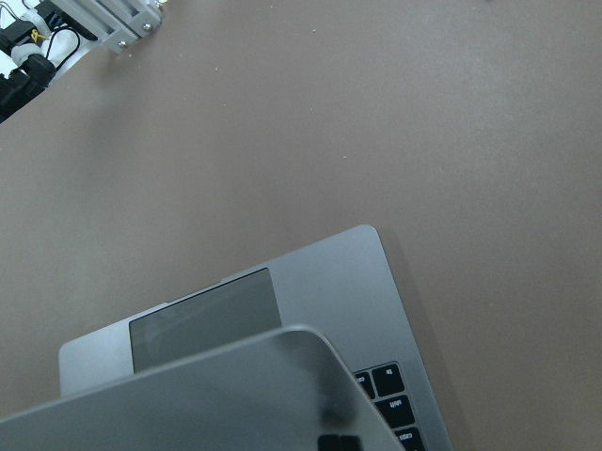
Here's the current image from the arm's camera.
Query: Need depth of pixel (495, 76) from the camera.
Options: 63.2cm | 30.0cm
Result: 30.0cm
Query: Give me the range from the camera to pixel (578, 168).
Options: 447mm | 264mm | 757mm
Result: 264mm
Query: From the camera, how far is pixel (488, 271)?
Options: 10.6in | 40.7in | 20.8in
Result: 10.6in
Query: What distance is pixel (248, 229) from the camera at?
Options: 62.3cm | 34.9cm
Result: 34.9cm
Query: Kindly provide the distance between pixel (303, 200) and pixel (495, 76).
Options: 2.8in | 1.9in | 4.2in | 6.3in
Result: 6.3in
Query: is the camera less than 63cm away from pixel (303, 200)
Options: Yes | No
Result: Yes
